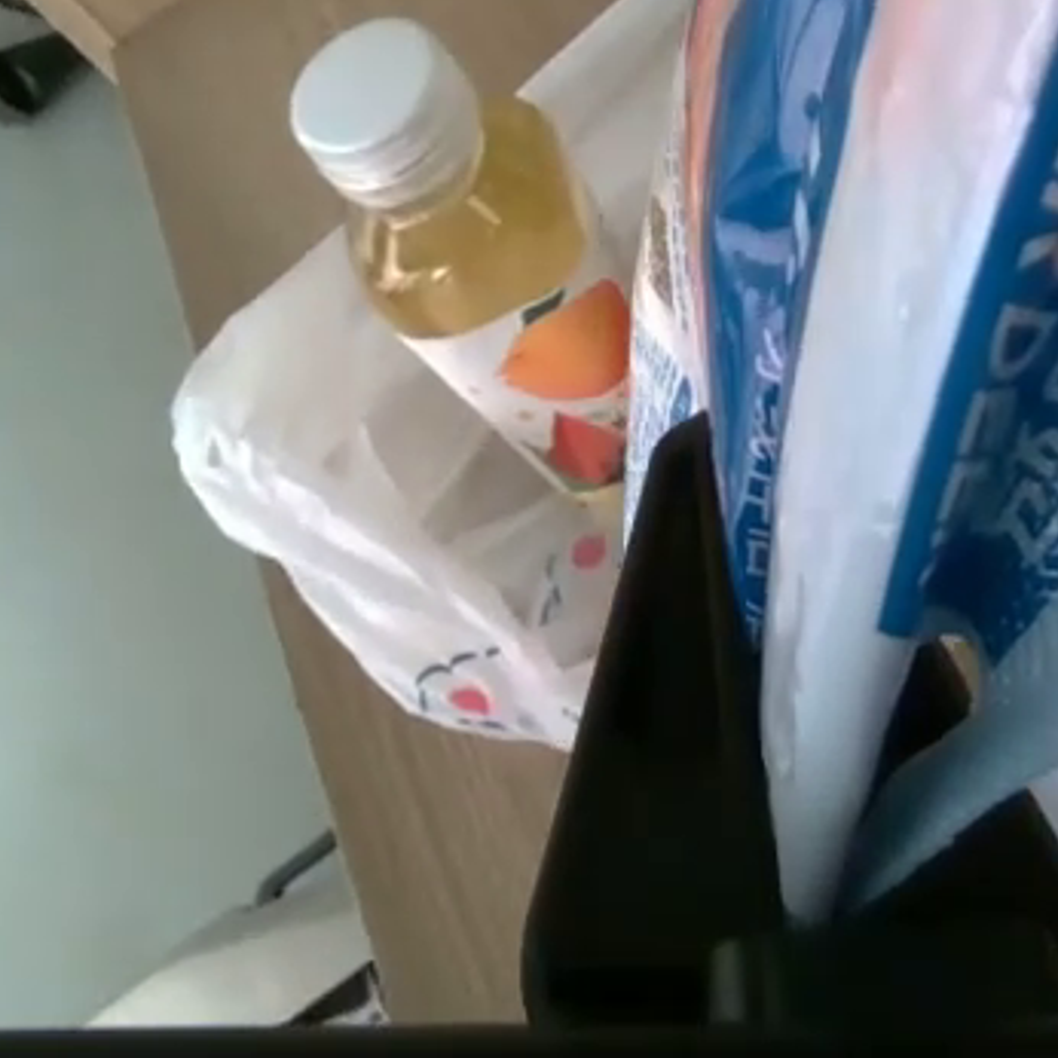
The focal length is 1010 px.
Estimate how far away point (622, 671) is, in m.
0.085
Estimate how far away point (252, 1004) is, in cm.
88.4
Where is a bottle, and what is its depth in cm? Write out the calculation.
Pixel: (487, 273)
Edge pixels: (383, 315), (591, 206)
Size in pixels = √((591 - 383)² + (315 - 206)²) = 235 px
Physical size ≈ 6.1 cm
Depth = focal length × physical size / size in pixels = 1010 × 6.1 / 235 = 26.2 cm
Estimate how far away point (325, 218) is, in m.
0.475
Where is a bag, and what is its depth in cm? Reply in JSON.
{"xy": [353, 475], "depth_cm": 28.8}
